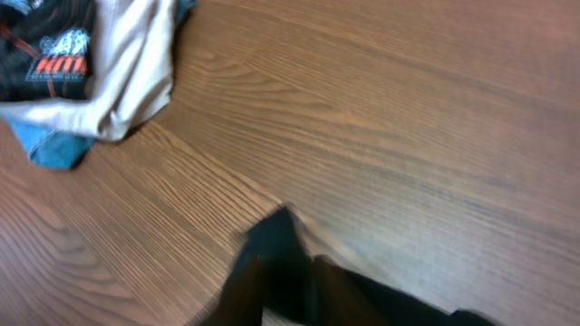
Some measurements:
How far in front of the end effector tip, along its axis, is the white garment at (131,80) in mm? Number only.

298

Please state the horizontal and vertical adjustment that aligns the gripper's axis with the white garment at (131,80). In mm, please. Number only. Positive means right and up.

-195, 13

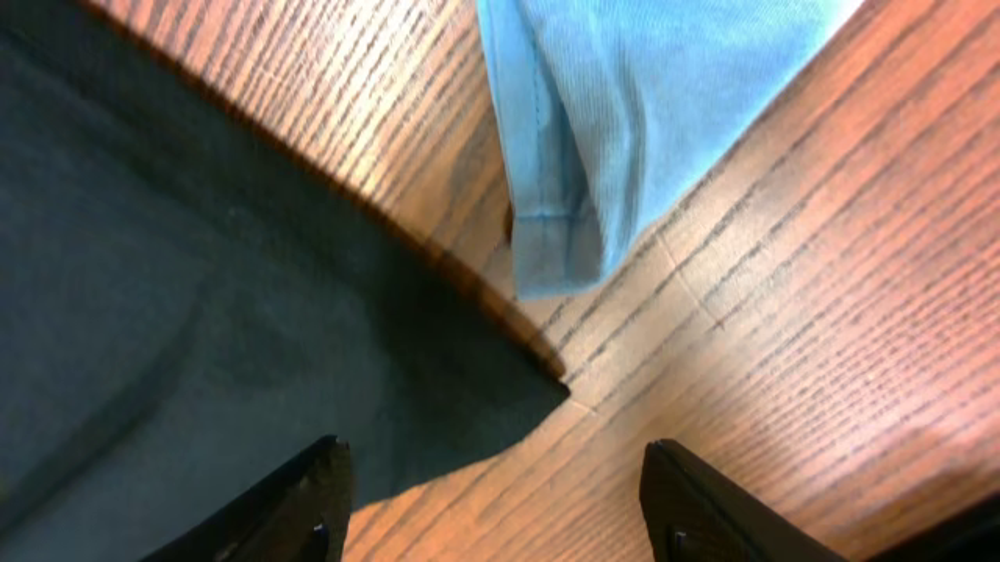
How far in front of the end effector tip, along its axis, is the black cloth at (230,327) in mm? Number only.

56

